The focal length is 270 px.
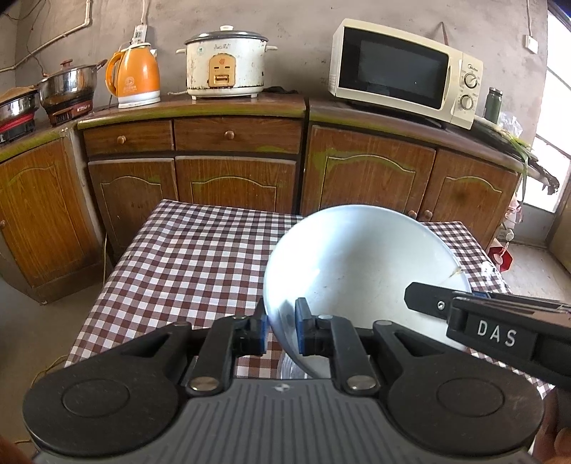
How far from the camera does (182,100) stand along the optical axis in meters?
0.742

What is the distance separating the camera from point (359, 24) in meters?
0.523

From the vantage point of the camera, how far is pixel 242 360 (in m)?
0.356

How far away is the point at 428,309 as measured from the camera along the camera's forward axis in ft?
0.476

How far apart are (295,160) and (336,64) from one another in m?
0.325

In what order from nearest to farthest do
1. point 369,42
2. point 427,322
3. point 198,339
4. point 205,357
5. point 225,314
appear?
point 205,357
point 198,339
point 427,322
point 225,314
point 369,42

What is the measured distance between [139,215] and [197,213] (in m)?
0.365

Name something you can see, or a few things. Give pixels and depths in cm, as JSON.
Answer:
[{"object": "orange kettle", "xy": [133, 76], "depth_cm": 66.9}, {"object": "checked table", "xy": [186, 257], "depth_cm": 51.5}, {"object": "rice cooker", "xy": [224, 60], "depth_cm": 64.4}, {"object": "crack", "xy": [455, 273], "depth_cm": 15.1}, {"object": "large white bowl", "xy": [360, 264], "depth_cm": 19.1}, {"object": "microwave", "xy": [403, 71], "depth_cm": 59.3}]

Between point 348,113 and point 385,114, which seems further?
point 385,114

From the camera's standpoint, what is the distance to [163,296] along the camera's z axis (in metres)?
0.430

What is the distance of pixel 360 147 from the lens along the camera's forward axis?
0.676 metres

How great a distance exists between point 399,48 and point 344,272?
73.2 centimetres

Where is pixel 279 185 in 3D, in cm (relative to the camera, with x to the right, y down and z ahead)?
(-1.5, -17.0, 77.8)

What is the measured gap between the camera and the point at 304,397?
0.056 m

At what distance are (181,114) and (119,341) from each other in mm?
608

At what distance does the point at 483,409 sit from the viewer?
1.59 inches

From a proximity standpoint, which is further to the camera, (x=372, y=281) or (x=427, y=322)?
(x=372, y=281)

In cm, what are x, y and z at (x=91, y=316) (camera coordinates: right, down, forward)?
(-33.3, 12.7, 35.8)
